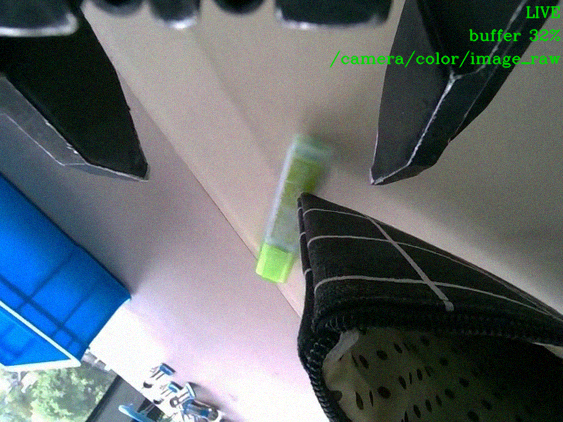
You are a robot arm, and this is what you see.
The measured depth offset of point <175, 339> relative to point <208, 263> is 12.0cm.
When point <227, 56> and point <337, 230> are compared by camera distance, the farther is point <227, 56>.
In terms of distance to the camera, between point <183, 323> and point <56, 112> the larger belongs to point <183, 323>.
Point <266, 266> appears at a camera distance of 25.7cm.
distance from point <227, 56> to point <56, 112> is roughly 12.2cm
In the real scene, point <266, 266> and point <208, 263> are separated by 6.3cm, point to point.
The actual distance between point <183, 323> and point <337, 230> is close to 30.5cm.
